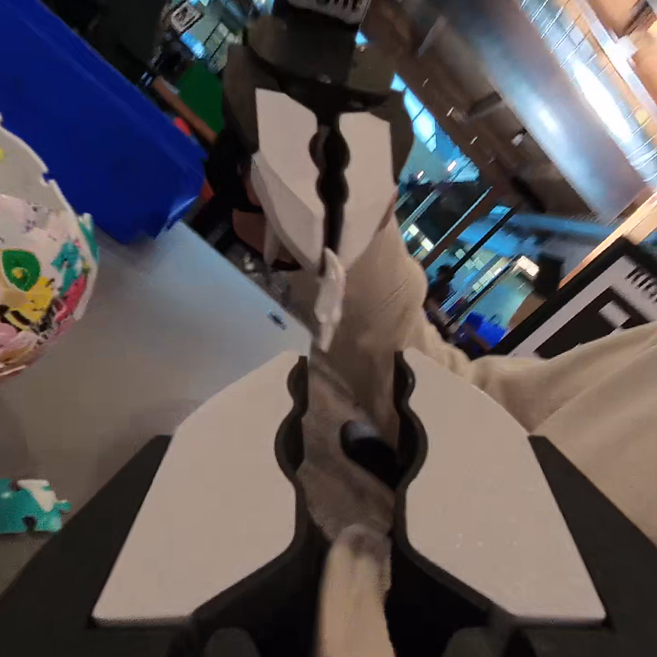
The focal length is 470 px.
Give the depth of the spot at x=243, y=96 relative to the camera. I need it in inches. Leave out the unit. 8.6
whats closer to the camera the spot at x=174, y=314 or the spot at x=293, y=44 spot at x=293, y=44
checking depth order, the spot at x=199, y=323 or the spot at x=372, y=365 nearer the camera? spot at x=372, y=365
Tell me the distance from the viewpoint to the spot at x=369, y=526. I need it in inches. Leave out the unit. 15.3
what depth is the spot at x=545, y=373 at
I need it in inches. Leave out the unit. 17.4
